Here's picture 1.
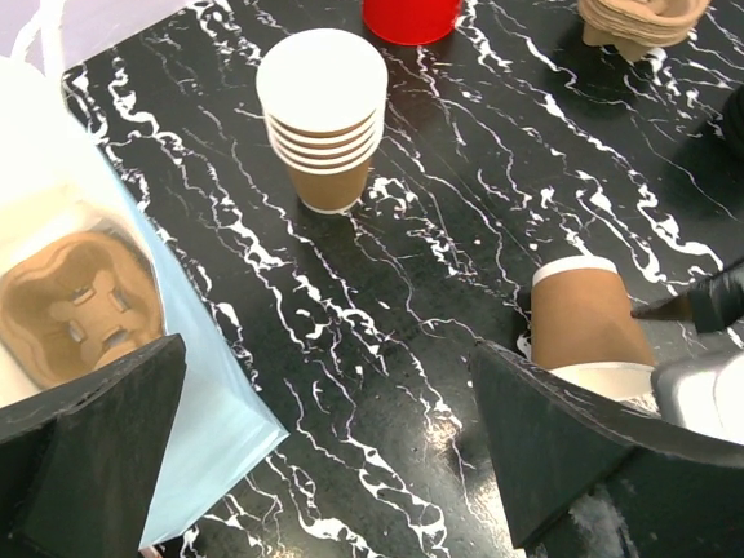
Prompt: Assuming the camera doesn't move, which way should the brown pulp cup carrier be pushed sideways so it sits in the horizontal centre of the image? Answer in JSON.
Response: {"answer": "right"}

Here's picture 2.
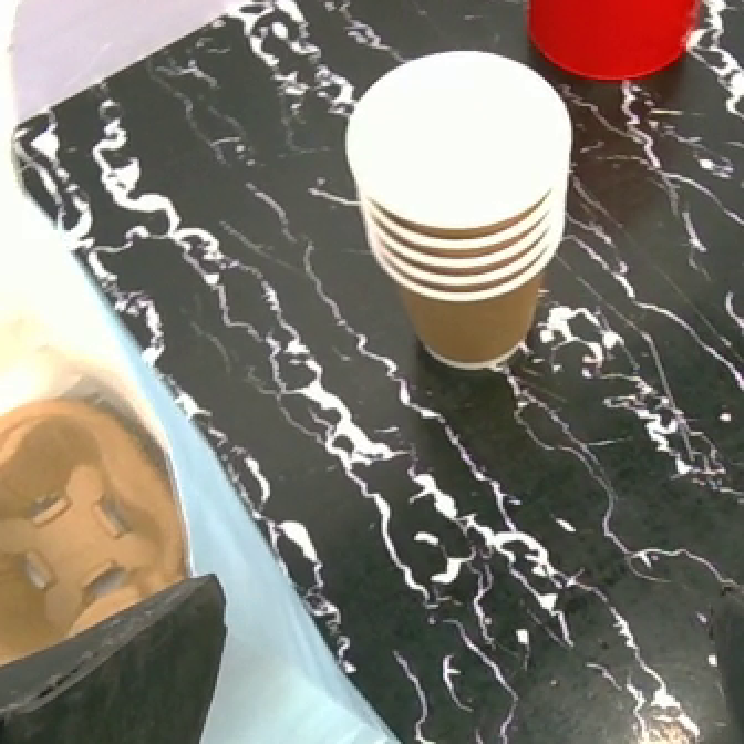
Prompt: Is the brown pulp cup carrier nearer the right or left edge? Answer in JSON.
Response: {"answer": "left"}

